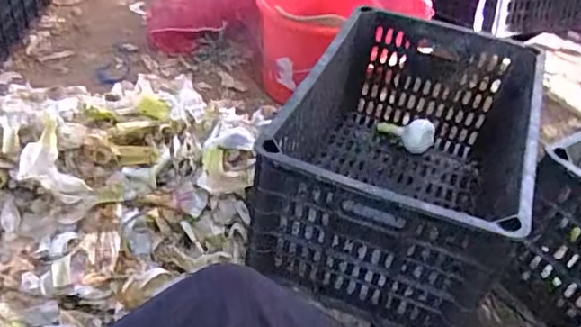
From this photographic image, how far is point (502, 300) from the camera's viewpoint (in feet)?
2.44

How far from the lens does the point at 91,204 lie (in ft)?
2.41

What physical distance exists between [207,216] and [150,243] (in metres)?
0.09

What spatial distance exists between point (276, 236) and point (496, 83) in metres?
0.47

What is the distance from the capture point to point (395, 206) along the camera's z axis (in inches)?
22.05

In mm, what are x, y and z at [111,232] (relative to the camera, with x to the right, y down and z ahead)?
(-243, 94, 707)

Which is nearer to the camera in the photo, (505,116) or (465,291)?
(465,291)

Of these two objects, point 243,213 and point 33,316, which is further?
point 243,213

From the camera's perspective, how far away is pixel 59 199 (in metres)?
0.72

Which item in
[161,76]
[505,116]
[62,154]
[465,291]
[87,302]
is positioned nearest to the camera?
[465,291]

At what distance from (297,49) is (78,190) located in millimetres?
611

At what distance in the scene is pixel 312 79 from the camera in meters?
0.72

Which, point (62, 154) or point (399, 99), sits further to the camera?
point (399, 99)

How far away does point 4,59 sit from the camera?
1.30 meters

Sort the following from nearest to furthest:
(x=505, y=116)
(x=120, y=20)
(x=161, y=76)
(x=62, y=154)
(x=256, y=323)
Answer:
(x=256, y=323)
(x=62, y=154)
(x=505, y=116)
(x=161, y=76)
(x=120, y=20)

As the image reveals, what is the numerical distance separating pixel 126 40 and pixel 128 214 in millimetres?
782

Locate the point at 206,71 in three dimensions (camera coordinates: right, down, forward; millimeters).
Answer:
(-214, -232, 1352)

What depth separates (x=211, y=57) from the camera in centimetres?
139.9

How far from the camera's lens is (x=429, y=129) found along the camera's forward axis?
920 mm

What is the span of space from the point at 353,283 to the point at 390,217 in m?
0.14

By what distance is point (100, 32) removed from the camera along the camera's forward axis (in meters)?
1.42

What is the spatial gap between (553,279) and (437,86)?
368 millimetres

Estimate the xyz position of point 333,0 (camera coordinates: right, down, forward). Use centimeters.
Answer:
(10.5, -40.8, 137.3)
